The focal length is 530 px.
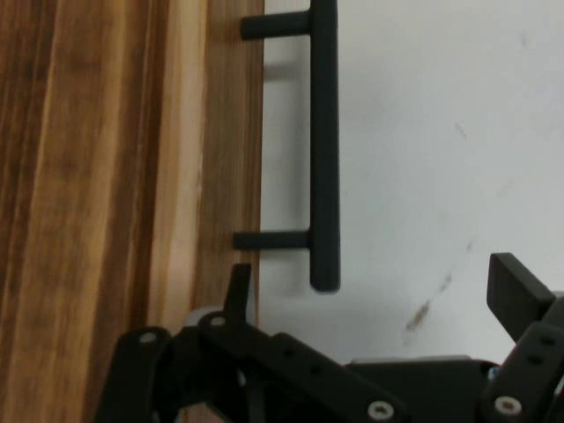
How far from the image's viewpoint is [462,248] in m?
0.30

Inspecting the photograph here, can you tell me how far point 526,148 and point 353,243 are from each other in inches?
4.49

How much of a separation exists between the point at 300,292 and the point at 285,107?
0.12 m

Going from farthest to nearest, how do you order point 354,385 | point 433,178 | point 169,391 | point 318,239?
point 433,178, point 318,239, point 169,391, point 354,385

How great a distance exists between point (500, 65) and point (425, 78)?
0.04 meters

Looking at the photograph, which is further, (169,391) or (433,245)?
(433,245)

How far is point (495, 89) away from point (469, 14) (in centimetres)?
5.5

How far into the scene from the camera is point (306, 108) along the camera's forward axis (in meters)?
0.35

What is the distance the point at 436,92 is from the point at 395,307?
135 mm

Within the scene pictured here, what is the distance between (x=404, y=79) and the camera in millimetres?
339

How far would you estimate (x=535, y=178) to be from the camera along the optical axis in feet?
1.01

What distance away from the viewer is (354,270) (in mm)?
314

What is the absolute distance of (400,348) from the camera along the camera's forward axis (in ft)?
0.97

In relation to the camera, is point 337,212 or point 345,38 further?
point 345,38

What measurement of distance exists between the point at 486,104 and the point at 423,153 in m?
0.05

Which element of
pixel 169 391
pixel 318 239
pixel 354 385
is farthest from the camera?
pixel 318 239

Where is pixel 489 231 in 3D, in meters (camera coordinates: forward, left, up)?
(0.304, -0.117, -0.012)

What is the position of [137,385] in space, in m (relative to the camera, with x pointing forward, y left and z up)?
(0.110, 0.030, -0.036)

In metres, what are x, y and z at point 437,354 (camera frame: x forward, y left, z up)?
(0.291, -0.084, -0.078)

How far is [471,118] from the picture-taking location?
0.32 metres

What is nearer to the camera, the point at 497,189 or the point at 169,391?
the point at 169,391

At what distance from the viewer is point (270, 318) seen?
31.6 centimetres

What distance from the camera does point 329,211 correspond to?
10.71 inches
